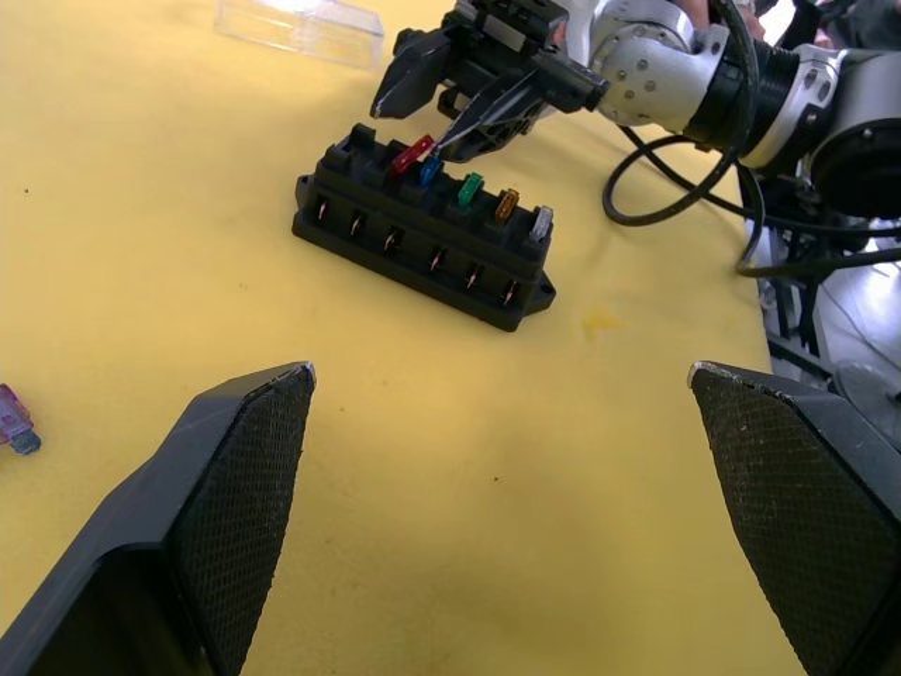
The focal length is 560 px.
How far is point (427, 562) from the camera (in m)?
0.148
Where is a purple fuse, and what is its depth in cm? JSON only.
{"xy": [23, 435], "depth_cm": 13.6}
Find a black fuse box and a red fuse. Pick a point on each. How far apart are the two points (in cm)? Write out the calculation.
Black fuse box: at (404, 228), depth ≈ 21.1 cm
Red fuse: at (401, 162), depth ≈ 21.1 cm
Gap in the image plane ≈ 2.5 cm
Depth gap = 21.1 - 21.1 = 0.0 cm
Total distance = sqrt(gap in the image plane^2 + depth gap^2) = sqrt(2.5^2 + 0.0^2) = 2.5 cm
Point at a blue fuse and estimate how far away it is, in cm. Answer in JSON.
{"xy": [432, 165], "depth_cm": 21.6}
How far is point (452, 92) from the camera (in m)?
0.276
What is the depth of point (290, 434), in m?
0.091
